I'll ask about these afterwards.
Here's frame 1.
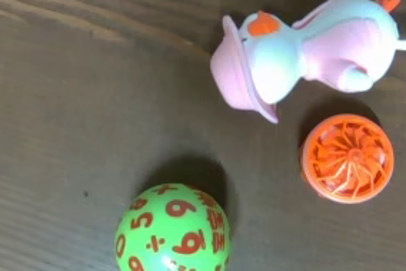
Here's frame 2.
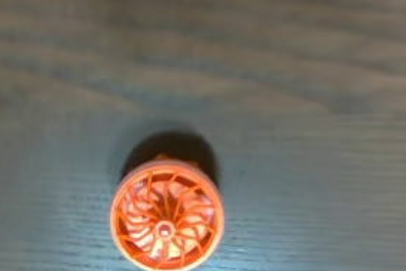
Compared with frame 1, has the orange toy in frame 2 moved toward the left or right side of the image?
left
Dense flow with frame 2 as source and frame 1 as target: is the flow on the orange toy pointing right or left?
right
